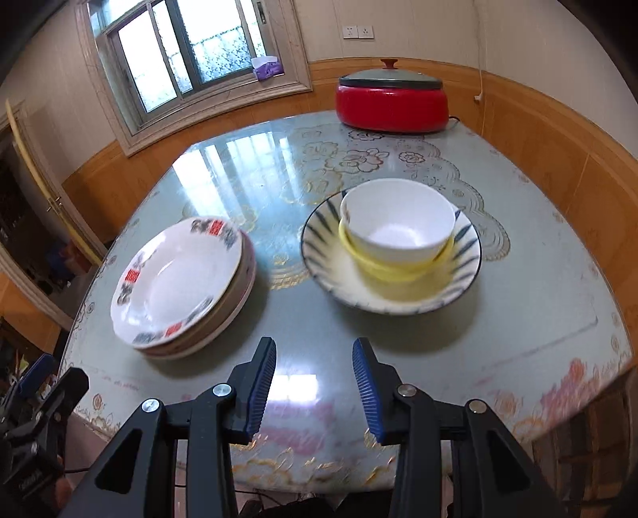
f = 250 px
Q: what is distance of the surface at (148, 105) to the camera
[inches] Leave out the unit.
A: 44.1
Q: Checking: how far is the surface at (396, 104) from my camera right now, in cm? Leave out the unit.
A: 44.1
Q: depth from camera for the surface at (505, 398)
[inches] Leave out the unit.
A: 6.0
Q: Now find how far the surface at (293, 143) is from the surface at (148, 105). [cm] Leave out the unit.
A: 155.4
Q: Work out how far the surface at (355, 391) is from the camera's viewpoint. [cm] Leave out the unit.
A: 19.3
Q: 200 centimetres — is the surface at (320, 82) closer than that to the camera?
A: yes
